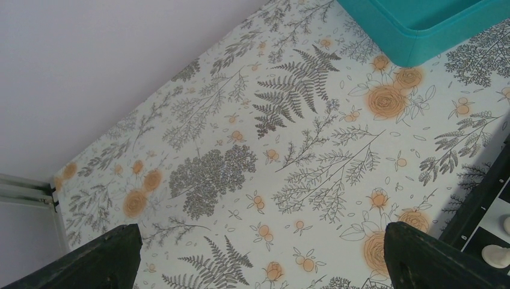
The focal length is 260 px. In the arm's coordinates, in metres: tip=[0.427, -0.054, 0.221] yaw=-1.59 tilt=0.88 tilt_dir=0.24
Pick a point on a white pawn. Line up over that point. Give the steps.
White pawn: at (494, 254)
Where the gripper would land: (319, 249)
Gap right in the picture ≈ 0.146 m
Gap up in the picture ≈ -0.005 m
Picture right, in the arm's axes = (cos(yaw), sin(yaw)) = (cos(-1.59), sin(-1.59)) = (-0.019, -1.000)
Picture up, in the arm's axes = (-sin(yaw), cos(yaw)) = (1.000, -0.019)
Move = gap right × picture right + gap up × picture up = 0.146 × (-0.019, -1.000) + (-0.005) × (1.000, -0.019) = (-0.008, -0.146) m
Target = tip + move = (0.427, -0.054) + (-0.008, -0.146) = (0.419, -0.200) m
Distance to move = √((-0.008)² + (-0.146)²) = 0.146 m
Lined up before moving (within 0.02 m)? 0.146 ≥ 0.02, so no
